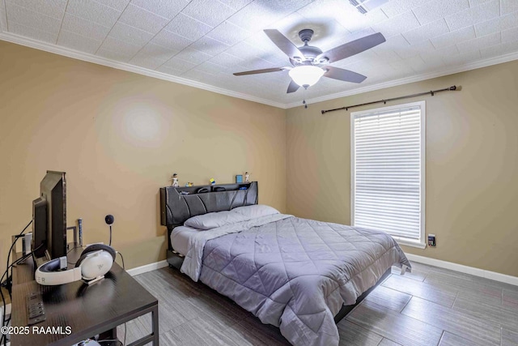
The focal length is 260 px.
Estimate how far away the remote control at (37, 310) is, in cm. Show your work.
Opposite edges: (31, 293), (37, 323)
True span parallel to the image plane ≈ 12.9 cm
Apparent span = √((37 - 31)² + (323 - 293)²) = 31 px
Distance from the camera = focal length · true span / apparent span = 260 · 12.9 / 31 = 108.2 cm
